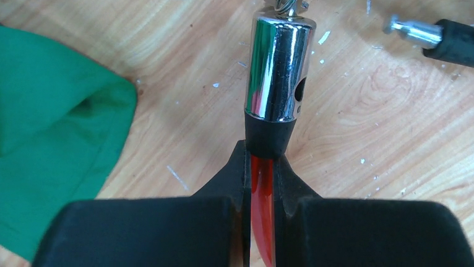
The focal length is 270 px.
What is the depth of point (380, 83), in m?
0.15
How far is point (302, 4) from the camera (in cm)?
10.1
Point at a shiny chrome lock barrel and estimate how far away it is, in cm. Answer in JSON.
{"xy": [283, 31], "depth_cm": 9.7}
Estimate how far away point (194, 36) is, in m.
0.16
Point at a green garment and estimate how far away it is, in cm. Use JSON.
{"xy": [68, 102], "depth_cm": 14.2}
